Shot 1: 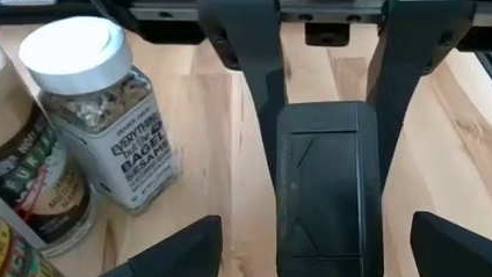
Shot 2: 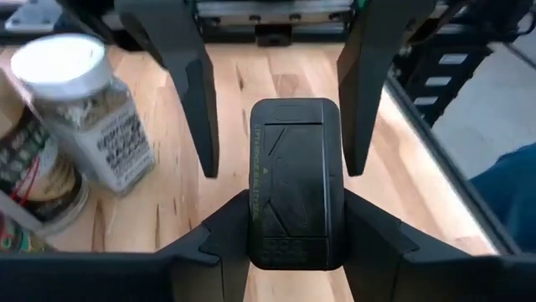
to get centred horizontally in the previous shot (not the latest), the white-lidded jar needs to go right.
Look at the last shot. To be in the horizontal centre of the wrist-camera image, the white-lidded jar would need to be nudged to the right.
